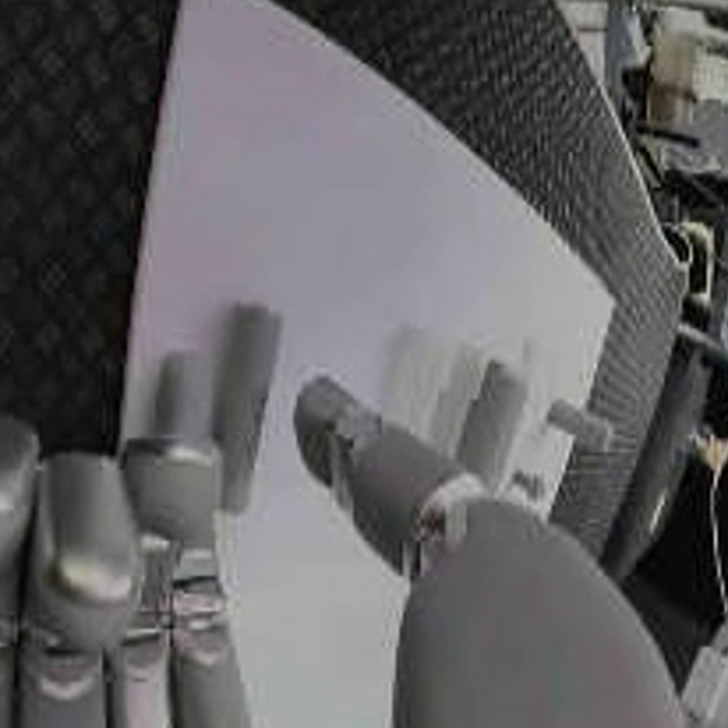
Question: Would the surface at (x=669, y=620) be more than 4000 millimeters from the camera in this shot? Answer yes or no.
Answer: No.

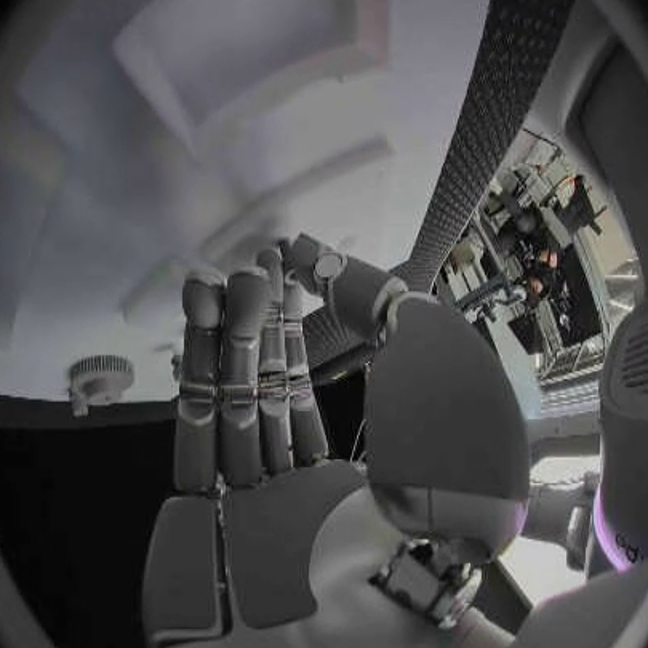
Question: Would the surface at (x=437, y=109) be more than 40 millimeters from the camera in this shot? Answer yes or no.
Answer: Yes.

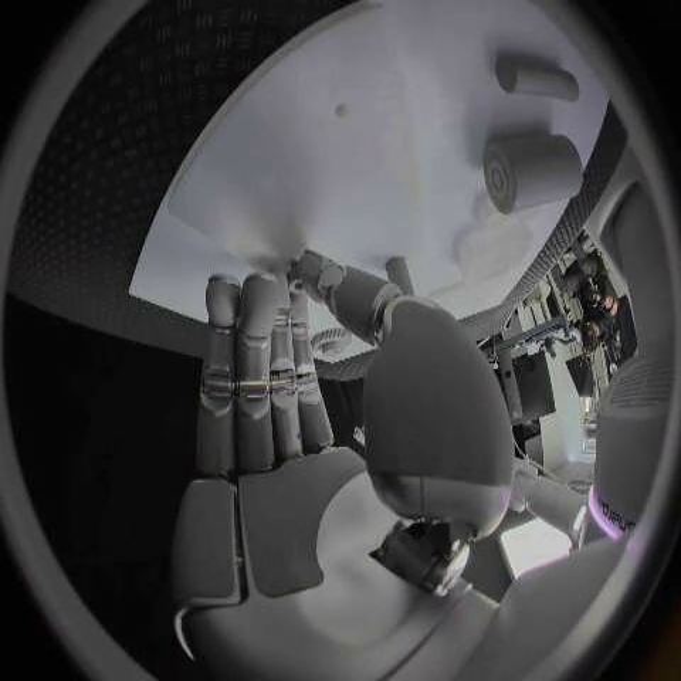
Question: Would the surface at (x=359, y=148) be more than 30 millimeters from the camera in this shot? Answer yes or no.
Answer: Yes.

